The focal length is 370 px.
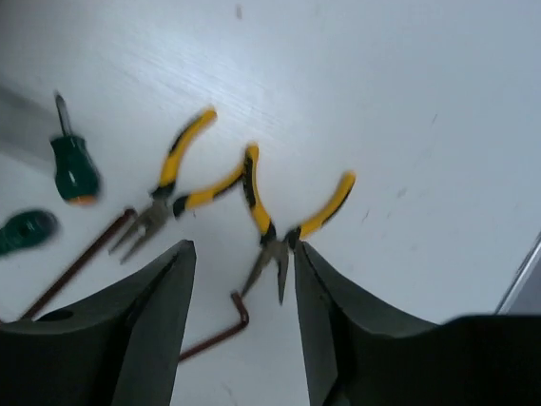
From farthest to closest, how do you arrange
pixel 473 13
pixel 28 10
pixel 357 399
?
pixel 473 13 → pixel 28 10 → pixel 357 399

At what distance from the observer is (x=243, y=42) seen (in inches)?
13.52

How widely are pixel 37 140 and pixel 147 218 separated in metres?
0.121

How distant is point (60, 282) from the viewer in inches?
13.64

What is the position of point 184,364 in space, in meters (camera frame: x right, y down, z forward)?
(-0.089, 0.167, 0.379)

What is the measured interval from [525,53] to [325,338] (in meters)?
0.432

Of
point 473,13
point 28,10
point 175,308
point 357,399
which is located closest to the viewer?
point 357,399

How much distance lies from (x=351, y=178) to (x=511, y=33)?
0.721 ft

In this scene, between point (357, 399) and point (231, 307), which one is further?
point (231, 307)

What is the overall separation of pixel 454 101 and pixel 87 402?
41.1 cm

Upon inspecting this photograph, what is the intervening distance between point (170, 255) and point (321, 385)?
0.061 metres

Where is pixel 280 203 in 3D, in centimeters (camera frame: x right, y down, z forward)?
(0.9, 0.1, 36.9)

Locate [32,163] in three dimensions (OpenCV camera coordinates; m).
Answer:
(-0.217, -0.037, 0.332)

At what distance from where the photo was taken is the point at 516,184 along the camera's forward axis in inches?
15.94

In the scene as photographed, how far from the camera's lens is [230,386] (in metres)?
0.390

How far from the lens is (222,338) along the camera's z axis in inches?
14.85

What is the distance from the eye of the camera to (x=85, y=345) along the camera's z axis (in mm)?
56

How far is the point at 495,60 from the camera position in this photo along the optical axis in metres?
0.382

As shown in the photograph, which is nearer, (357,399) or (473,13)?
(357,399)

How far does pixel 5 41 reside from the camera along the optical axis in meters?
0.314

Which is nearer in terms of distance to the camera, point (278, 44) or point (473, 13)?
point (278, 44)

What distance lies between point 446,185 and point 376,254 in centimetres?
10.2

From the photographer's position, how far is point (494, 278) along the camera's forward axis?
41.8 cm
